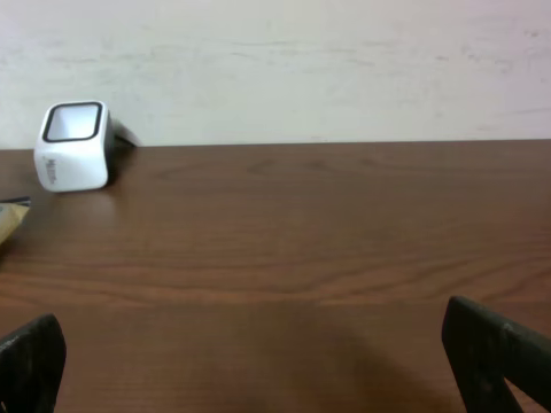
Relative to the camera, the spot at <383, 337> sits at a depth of 11.5 inches.
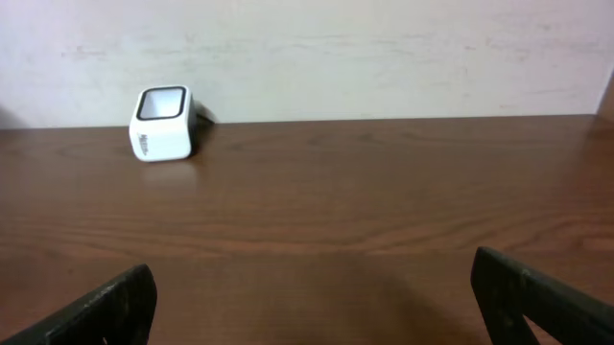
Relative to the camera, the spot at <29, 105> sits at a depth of 23.9 inches.
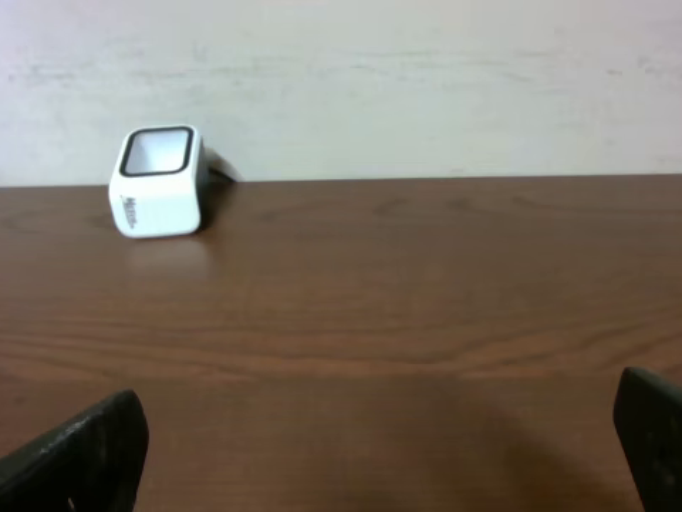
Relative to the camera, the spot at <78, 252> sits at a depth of 19.3 inches.
